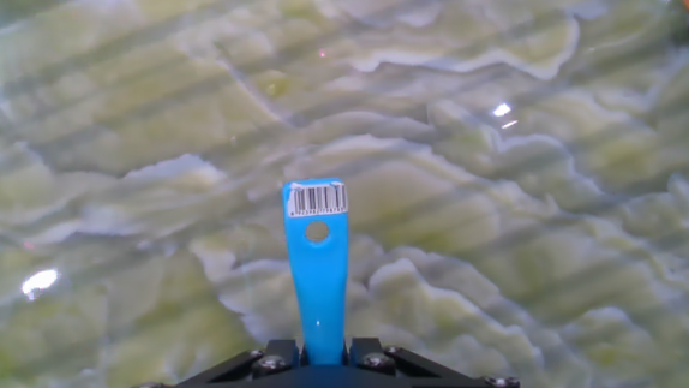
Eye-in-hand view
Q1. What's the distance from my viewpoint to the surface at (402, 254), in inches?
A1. Close to 13.5 inches.

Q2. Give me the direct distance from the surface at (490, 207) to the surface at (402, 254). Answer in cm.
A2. They're about 6.3 centimetres apart.

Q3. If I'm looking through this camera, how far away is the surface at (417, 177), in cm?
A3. About 34.1 centimetres from the camera.

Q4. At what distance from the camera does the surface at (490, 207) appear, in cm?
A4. Roughly 34.5 centimetres from the viewpoint.

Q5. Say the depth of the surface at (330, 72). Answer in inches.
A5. Its depth is about 13.1 inches.

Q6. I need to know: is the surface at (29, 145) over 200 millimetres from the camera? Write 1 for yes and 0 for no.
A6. 1

